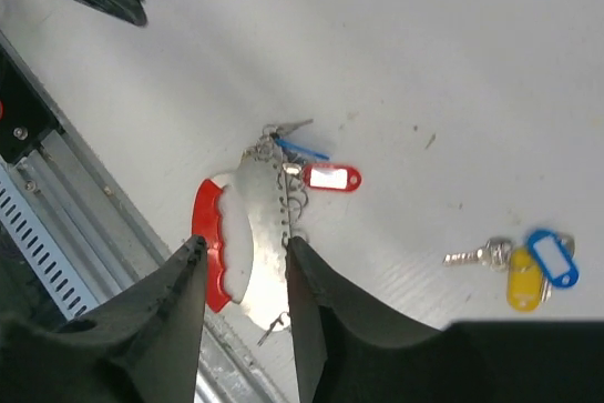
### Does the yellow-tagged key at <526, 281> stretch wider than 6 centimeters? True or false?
False

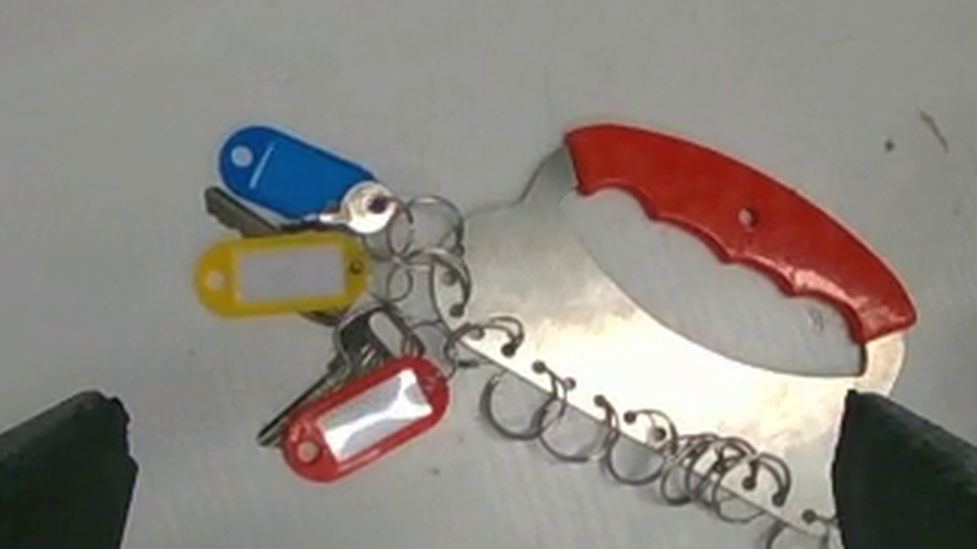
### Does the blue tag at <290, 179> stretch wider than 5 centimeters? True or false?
False

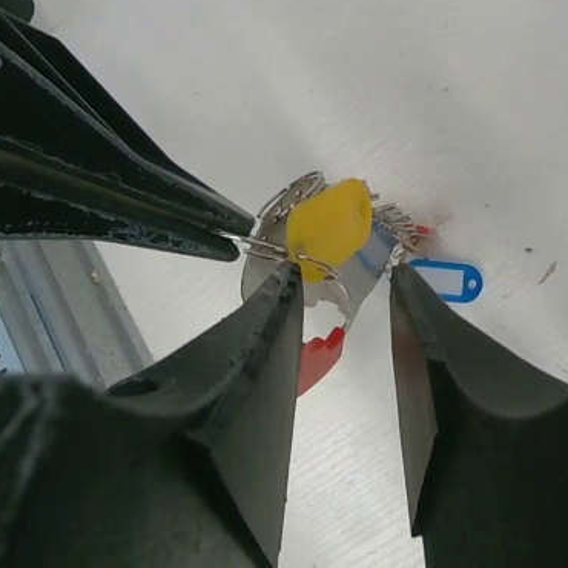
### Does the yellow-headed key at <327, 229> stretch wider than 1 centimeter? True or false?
True

